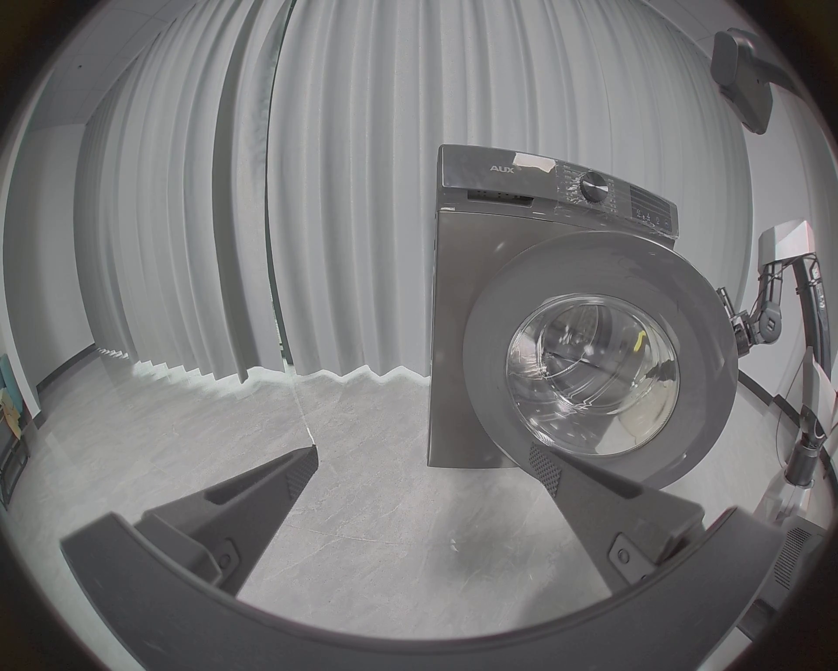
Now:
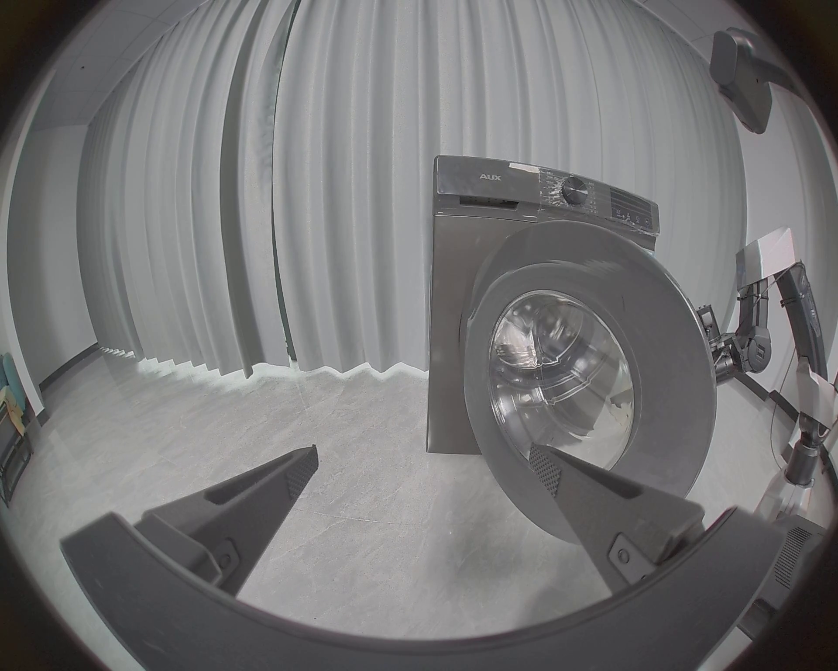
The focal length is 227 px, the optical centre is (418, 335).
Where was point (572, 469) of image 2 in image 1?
on the gripper
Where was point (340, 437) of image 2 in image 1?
[336, 448]
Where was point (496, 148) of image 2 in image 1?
[503, 142]
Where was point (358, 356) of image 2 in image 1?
[358, 359]
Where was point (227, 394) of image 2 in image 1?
[221, 400]
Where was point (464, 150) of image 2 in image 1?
[470, 143]
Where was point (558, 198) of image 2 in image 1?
[576, 195]
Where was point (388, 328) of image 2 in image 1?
[387, 332]
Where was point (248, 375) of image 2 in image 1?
[242, 380]
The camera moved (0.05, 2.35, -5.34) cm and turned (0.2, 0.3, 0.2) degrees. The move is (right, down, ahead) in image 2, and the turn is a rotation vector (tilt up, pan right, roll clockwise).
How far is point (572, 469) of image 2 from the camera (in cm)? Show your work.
Match in image 1: it moves with the camera, so can't triangulate
Estimated depth ≈ 6.6 cm
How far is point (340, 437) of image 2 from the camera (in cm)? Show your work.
Match in image 1: (336, 448)
Lens distortion: too large to triangulate
Estimated depth ≈ 79.3 cm
